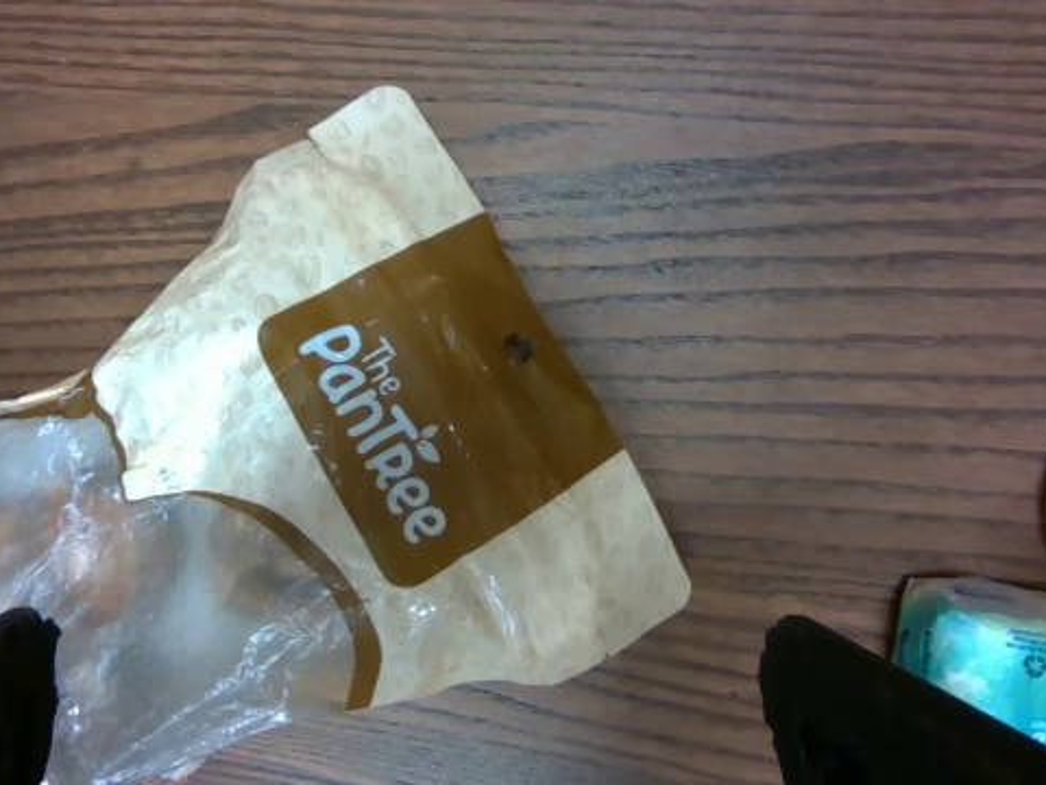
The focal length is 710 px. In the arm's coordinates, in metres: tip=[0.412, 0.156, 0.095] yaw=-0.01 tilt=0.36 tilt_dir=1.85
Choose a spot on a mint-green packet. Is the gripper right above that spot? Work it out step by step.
Mint-green packet: pixel (1020, 650)
Spot straight below the gripper: (458, 519)
Gap right in the picture ≈ 0.125 m
Gap up in the picture ≈ -0.027 m
Picture right, in the arm's axes = (cos(yaw), sin(yaw)) = (cos(-0.01), sin(-0.01)) = (1.000, -0.010)
Picture up, in the arm's axes = (-sin(yaw), cos(yaw)) = (0.010, 1.000)
Move = gap right · picture right + gap up · picture up = 0.125 · (1.000, -0.010) + (-0.027) · (0.010, 1.000) = (0.125, -0.028) m
Goal = tip + move = (0.412, 0.156) + (0.125, -0.028) = (0.537, 0.128) m
Distance to move = √(0.125² + (-0.028)²) = 0.128 m
Lined up (within 0.02 m)? 0.128 ≥ 0.02, so no
